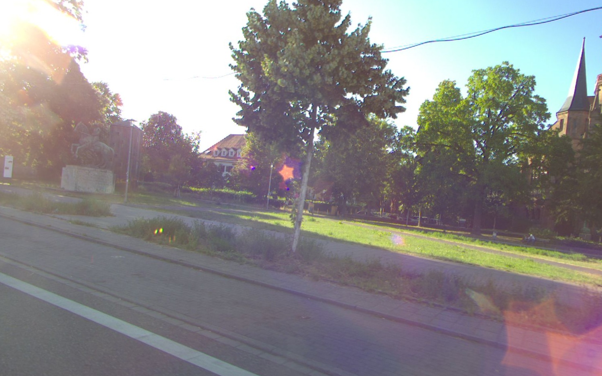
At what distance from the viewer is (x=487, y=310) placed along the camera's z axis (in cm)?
635

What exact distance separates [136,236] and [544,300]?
9552mm

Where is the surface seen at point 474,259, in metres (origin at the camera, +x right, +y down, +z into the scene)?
(6.25, 2.48, 13.77)

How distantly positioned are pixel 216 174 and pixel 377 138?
81.9 feet

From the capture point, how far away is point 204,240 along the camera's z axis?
37.5 ft

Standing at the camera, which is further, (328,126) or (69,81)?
(69,81)

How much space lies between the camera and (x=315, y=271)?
769 cm

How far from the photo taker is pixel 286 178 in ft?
166

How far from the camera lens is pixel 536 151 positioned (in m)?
37.3

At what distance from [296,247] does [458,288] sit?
141 inches

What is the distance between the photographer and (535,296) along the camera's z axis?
7.19 m

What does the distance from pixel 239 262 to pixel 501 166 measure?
111 feet

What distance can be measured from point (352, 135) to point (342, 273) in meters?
3.10

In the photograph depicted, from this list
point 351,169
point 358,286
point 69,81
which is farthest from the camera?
point 351,169

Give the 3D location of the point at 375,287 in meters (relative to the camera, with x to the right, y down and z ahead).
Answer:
(1.39, 1.78, 7.23)

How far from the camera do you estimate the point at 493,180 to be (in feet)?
114

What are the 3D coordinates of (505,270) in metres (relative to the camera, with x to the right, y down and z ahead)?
(6.04, 2.35, 11.28)

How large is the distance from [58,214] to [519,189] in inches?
1418

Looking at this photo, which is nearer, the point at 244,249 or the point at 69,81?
the point at 244,249

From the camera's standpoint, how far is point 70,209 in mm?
14683

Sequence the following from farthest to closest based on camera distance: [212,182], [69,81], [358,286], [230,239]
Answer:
[212,182] → [69,81] → [230,239] → [358,286]

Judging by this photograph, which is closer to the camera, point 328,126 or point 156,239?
point 328,126

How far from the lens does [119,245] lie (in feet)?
30.7
